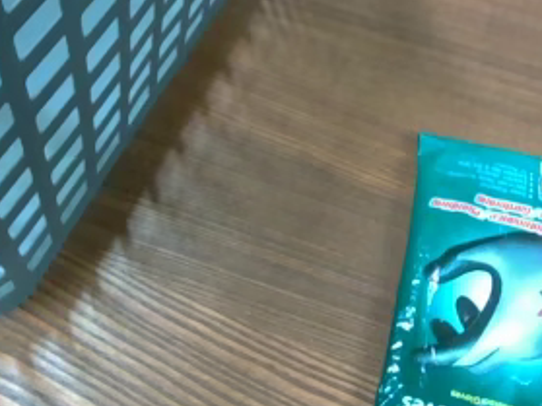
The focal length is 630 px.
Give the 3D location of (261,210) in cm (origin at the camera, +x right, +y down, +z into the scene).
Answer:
(-0.7, 0.5, 40.8)

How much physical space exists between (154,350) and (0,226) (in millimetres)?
130

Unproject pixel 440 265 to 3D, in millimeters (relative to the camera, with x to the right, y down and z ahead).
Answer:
(101, 37, 380)

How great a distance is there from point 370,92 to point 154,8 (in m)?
0.197

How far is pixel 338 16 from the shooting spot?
49.7 centimetres

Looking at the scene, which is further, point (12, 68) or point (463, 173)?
point (463, 173)

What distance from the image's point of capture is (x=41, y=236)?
31.4 centimetres

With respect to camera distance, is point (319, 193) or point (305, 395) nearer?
point (305, 395)

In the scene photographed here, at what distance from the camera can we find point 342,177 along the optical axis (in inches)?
16.75

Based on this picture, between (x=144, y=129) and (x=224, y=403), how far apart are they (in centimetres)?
19.2

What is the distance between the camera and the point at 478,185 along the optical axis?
405mm

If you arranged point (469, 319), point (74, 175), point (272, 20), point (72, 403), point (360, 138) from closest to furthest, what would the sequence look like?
point (74, 175) < point (72, 403) < point (469, 319) < point (360, 138) < point (272, 20)

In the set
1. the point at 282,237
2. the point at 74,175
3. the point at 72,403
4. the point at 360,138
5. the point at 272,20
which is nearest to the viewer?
the point at 74,175

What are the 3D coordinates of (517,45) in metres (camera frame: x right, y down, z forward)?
(0.191, -0.122, 0.499)

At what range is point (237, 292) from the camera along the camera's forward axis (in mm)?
379

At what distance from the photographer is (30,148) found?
25.5cm

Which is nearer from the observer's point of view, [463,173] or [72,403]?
[72,403]

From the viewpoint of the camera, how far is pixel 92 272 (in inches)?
14.85

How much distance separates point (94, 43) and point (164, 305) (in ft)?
0.547

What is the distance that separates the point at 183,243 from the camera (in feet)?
1.286

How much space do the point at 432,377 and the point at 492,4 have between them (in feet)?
1.055

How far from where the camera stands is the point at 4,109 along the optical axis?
8.68 inches

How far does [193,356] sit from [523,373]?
0.612ft
